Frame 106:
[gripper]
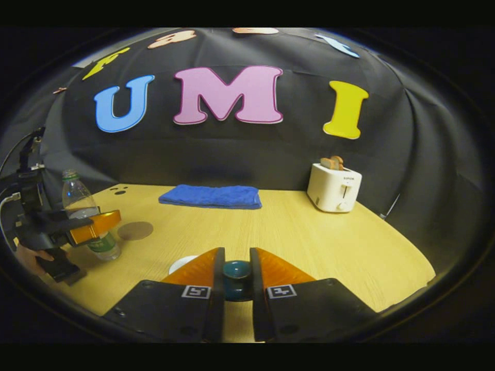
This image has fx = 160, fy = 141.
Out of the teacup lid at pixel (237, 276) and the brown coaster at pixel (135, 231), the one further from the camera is the brown coaster.
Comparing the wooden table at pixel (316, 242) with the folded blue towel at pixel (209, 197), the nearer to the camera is the wooden table.
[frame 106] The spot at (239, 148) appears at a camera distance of 0.548 metres.
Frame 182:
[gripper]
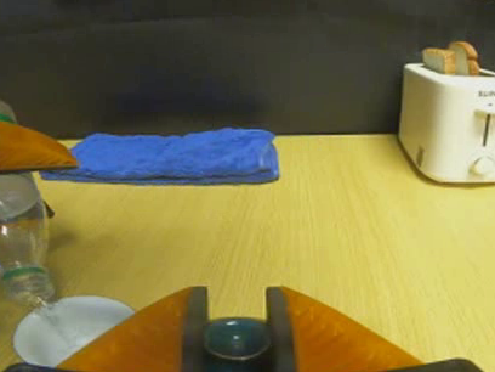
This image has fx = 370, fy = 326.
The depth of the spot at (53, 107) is 0.587 metres.
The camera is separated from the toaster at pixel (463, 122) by 0.368 metres.
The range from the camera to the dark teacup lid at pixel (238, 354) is 0.103 metres.
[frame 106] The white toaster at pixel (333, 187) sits 0.424 metres from the camera.
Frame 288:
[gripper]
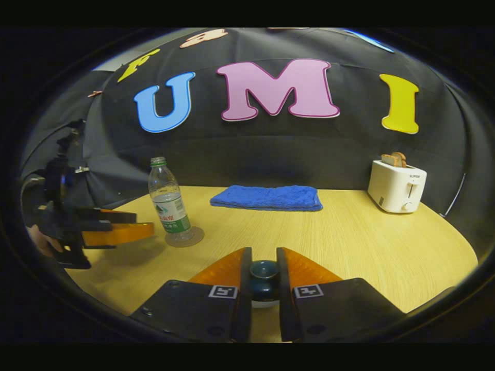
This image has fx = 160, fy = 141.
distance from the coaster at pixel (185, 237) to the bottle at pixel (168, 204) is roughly 0.101 metres
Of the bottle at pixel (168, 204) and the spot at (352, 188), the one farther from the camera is the spot at (352, 188).
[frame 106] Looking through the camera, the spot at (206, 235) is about 0.332 metres away.
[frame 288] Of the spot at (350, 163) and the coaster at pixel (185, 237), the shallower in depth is the coaster at pixel (185, 237).
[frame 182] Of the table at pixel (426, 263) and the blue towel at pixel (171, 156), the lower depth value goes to the table.
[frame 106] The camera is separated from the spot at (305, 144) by 0.535 metres.
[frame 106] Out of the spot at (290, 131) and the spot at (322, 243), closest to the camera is the spot at (322, 243).
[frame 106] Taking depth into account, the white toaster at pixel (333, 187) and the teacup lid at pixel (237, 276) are 0.433 metres apart.
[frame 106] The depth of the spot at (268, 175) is 0.610 metres.
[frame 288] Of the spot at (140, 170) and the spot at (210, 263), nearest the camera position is the spot at (210, 263).
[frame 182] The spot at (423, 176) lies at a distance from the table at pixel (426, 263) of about 0.196 metres.
